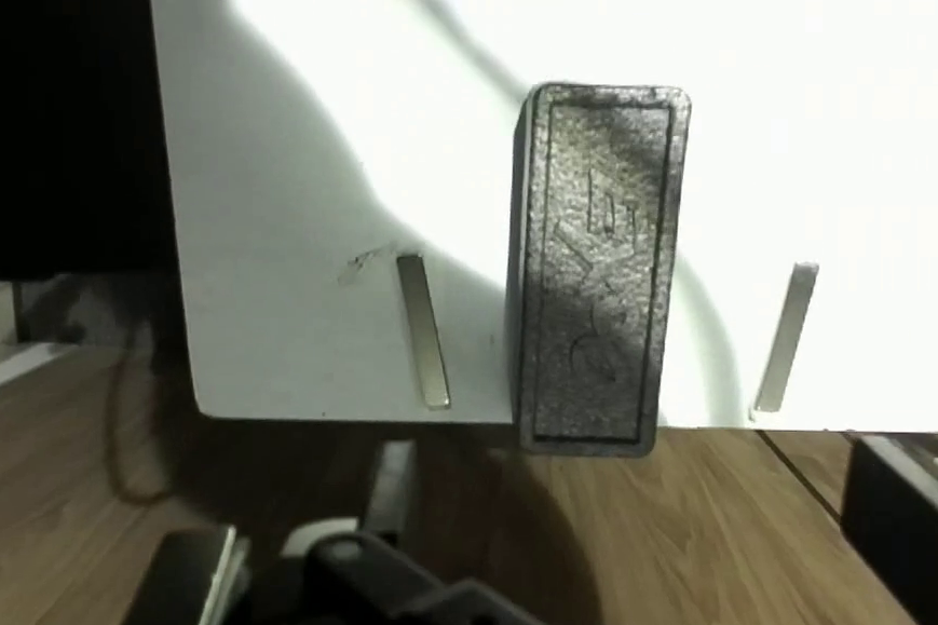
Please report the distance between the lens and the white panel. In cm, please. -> The white panel sits about 30.7 centimetres away.
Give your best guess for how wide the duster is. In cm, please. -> Best guess: 5.6 centimetres.
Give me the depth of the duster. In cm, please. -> 27.3 centimetres from the camera.
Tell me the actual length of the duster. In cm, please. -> It's 12.7 centimetres long.
